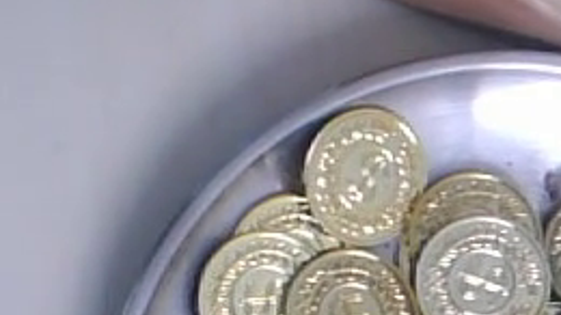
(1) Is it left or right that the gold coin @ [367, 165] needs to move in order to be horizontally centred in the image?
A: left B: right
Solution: A
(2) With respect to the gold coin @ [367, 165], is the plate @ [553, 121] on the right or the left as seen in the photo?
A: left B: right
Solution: B
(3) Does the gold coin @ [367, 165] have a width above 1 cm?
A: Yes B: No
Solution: A
